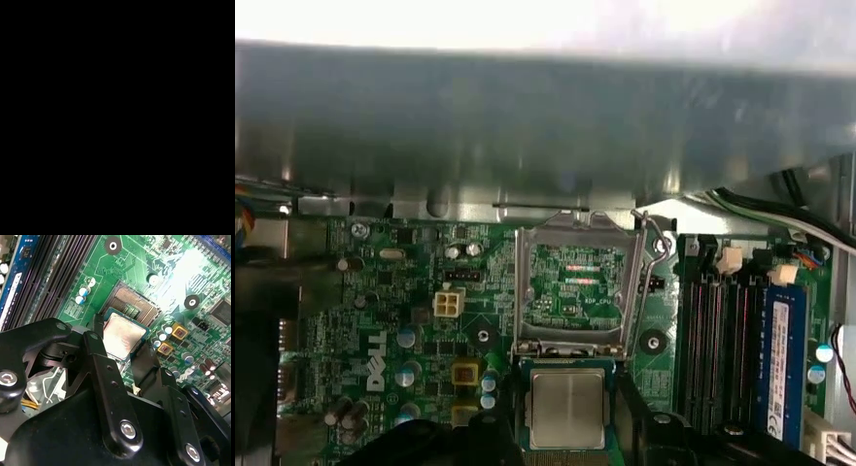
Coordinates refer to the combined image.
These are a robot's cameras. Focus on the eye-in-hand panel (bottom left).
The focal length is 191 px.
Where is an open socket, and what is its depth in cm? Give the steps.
Position in the image: (135, 302)
Endpoints: (109, 295), (152, 323)
Apparent size = √((152 - 109)² + (323 - 295)²) = 51 px
Actual size ≈ 4.4 cm
Distance = focal length × actual size / apparent size = 191 × 4.4 / 51 = 16.5 cm
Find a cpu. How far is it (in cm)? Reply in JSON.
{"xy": [123, 333], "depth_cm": 15.5}
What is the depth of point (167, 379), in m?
0.116
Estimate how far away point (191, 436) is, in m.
0.075
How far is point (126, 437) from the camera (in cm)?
6.0
